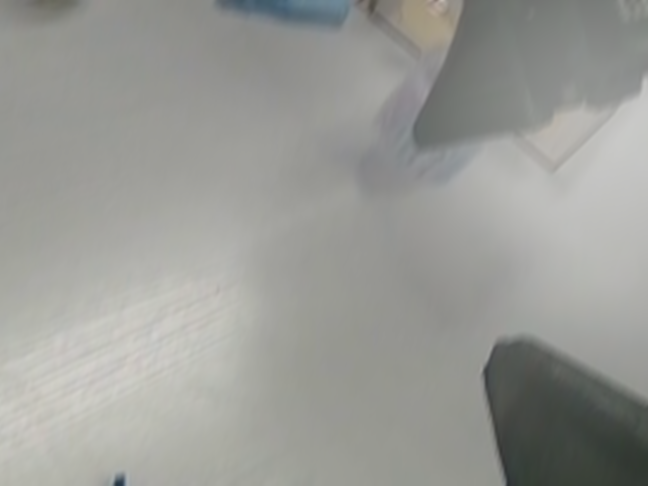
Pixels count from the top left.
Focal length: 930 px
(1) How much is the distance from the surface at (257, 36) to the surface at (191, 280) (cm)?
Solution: I get 18 cm.
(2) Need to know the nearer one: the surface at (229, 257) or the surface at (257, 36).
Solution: Closer: the surface at (229, 257)
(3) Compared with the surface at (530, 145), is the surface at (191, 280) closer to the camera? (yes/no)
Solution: yes
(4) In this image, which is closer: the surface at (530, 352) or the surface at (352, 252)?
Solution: Looks like the surface at (530, 352).
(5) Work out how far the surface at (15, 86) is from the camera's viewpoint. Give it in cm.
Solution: I'd say 47 cm.
